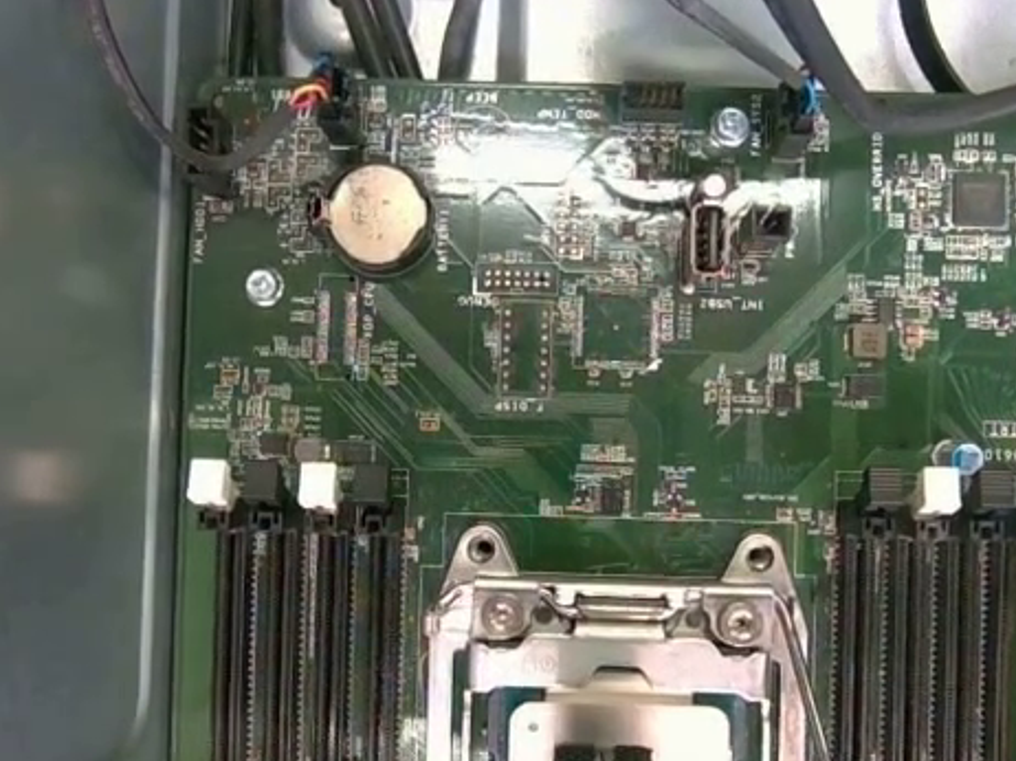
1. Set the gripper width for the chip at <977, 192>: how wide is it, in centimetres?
Best guess: 1.2 centimetres.
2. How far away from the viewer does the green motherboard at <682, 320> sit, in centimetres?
17.8 centimetres, roughly.
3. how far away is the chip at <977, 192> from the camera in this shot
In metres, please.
It's 0.178 metres away.
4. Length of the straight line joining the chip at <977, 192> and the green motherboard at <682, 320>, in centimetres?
Close to 6.6 centimetres.
